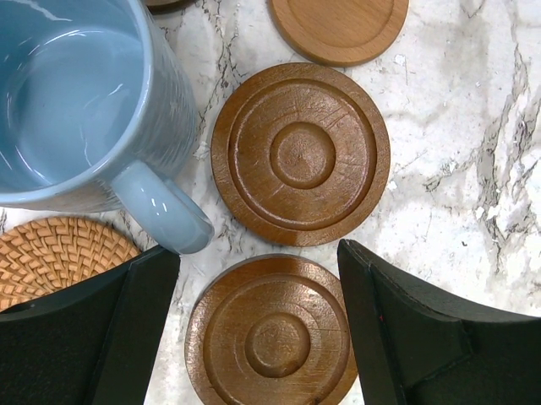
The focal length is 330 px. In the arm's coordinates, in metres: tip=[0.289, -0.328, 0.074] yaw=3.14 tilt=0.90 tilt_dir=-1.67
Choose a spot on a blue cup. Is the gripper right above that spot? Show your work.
Blue cup: at (98, 105)
Where the gripper would land: (250, 238)
Offset right in the picture ≈ -0.085 m
Offset up in the picture ≈ 0.076 m
Picture right, in the arm's axes = (cos(yaw), sin(yaw)) = (cos(3.14), sin(3.14)) = (-1.000, 0.002)
Picture up, in the arm's axes = (-sin(yaw), cos(yaw)) = (-0.002, -1.000)
Move = offset right × picture right + offset up × picture up = -0.085 × (-1.000, 0.002) + 0.076 × (-0.002, -1.000) = (0.085, -0.076) m
New position = tip + move = (0.289, -0.328) + (0.085, -0.076) = (0.374, -0.404) m
Distance to move = √(0.085² + (-0.076)²) = 0.114 m
Lined up (within 0.02 m)? 0.114 ≥ 0.02, so no
